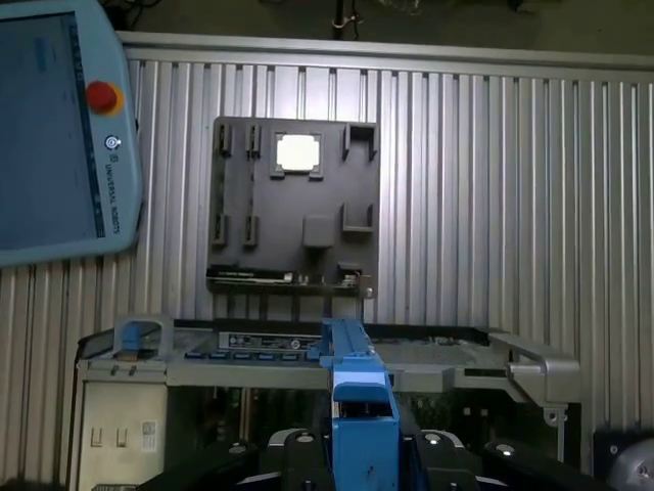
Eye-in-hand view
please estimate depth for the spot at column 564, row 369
33cm.
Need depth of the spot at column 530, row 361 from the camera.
35cm.
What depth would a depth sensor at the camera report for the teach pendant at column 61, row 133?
46cm.
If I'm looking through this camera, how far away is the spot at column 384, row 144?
51cm.
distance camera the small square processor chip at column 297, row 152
48cm.
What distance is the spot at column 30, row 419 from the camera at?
47cm.
